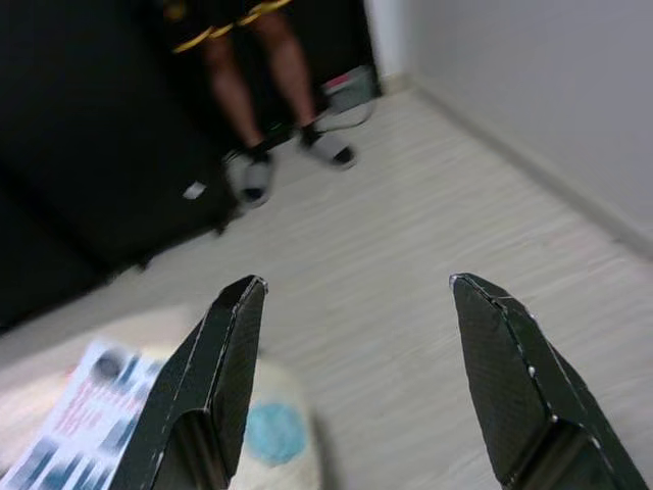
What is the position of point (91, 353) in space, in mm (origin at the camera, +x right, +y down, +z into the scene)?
(-283, 130, 492)

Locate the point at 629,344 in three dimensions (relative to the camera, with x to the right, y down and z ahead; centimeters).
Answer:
(58.6, 19.6, 81.0)

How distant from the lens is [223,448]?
75 millimetres

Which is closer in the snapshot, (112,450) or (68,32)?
(112,450)

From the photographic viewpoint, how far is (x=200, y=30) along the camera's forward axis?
3.313ft

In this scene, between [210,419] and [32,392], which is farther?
[32,392]

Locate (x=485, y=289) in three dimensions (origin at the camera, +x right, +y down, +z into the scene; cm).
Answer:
(3.5, 1.0, 9.3)

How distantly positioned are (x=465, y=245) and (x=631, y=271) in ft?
1.136

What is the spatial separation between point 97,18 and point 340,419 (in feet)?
3.111

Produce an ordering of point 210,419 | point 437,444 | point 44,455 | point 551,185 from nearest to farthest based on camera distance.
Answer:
point 210,419
point 44,455
point 437,444
point 551,185

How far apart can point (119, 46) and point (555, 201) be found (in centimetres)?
107.4

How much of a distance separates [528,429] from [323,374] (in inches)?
34.50

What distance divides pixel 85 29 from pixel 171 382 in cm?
100.5

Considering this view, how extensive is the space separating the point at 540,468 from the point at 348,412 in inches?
33.23

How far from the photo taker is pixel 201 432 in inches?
2.71

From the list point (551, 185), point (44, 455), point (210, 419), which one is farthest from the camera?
point (551, 185)

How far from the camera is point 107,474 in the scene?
0.424 m

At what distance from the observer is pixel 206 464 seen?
7.3 cm

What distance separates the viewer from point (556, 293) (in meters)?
0.891

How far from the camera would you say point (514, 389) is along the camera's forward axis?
7.7 cm

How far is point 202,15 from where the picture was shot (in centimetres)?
99.4

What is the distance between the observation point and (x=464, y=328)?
104mm

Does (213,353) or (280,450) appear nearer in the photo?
(213,353)
